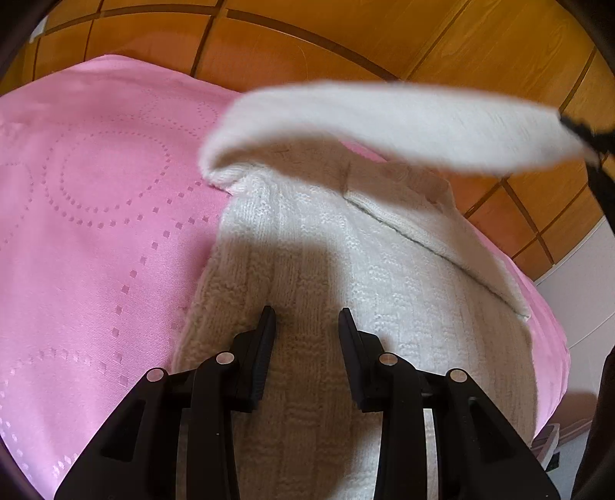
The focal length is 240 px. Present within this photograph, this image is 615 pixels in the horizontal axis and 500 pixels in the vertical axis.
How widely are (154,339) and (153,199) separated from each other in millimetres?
96

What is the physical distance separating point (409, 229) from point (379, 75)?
1.127 feet

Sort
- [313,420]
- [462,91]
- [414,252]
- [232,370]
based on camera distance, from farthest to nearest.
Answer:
[462,91] > [414,252] > [313,420] > [232,370]

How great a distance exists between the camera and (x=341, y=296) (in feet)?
0.484

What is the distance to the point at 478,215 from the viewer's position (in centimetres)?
56.7

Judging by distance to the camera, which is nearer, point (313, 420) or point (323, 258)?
point (313, 420)

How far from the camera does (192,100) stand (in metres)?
0.257

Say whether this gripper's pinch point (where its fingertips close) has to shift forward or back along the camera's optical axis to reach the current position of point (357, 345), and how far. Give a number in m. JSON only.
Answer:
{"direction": "back", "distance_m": 0.040}

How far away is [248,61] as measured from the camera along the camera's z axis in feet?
1.070

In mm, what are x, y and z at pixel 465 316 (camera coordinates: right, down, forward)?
(156, 57, 193)

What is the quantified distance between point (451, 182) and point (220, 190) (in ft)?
1.845

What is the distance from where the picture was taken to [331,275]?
15.5 cm

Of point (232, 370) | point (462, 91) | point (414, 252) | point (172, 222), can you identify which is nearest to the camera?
point (232, 370)

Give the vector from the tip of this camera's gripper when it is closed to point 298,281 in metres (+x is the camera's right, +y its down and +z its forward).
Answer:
(-0.005, -0.021, 0.012)

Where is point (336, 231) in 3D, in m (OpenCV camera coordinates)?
(0.022, -0.021, 0.180)

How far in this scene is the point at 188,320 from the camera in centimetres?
10.6

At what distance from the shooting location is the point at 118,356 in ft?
0.263

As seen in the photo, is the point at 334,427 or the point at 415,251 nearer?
the point at 334,427

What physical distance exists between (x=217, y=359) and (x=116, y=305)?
7.0 cm

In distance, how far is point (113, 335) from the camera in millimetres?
84

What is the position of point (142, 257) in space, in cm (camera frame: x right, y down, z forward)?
(-9.5, -0.1, 11.4)

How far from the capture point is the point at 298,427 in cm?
9.4

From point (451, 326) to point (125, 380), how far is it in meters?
0.235

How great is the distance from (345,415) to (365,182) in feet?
0.686

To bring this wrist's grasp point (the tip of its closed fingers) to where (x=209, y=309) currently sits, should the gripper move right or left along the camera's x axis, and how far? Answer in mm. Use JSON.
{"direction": "left", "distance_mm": 50}

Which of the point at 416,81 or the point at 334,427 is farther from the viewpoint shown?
the point at 416,81

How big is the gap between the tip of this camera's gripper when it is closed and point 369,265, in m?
0.070
